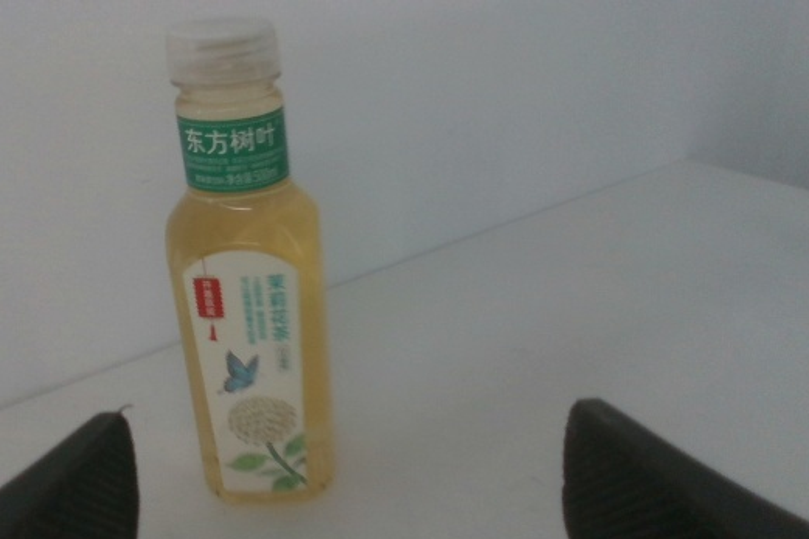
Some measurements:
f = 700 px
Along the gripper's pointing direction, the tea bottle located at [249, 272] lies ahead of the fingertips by 14.3 cm.
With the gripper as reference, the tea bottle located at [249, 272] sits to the left.
